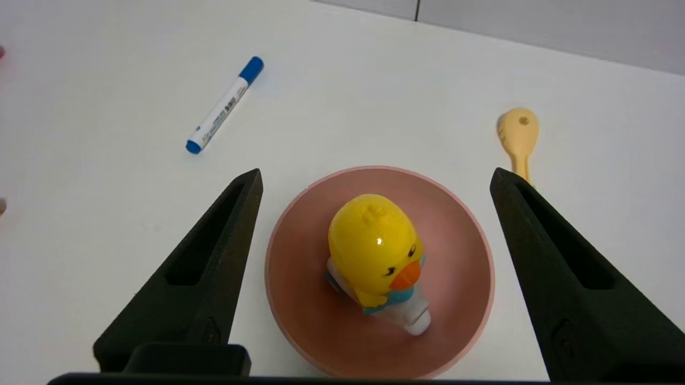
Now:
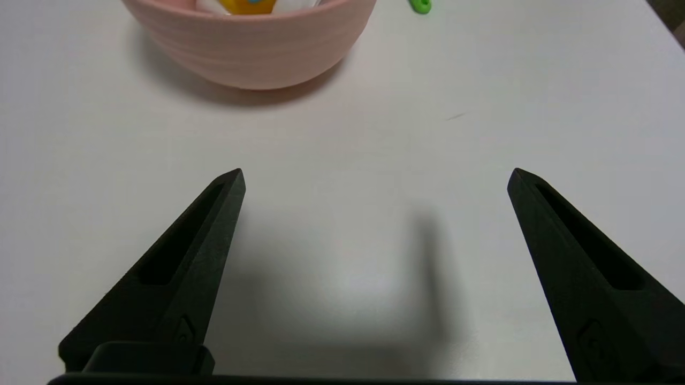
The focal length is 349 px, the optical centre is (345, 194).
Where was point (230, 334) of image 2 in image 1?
out of view
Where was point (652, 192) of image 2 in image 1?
out of view
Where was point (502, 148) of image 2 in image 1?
out of view
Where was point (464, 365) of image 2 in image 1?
out of view
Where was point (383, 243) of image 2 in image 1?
out of view
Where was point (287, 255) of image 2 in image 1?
out of view
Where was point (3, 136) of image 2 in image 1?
hidden
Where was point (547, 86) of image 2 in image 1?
out of view
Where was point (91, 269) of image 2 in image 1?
out of view
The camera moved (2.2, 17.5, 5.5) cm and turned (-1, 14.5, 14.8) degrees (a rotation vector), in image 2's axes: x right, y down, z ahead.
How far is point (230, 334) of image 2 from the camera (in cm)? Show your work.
Match in image 1: out of view, so can't triangulate
Depth by eye ≈ 15.4 cm
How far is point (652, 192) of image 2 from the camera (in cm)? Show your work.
Match in image 1: out of view, so can't triangulate
Depth by eye ≈ 21.2 cm
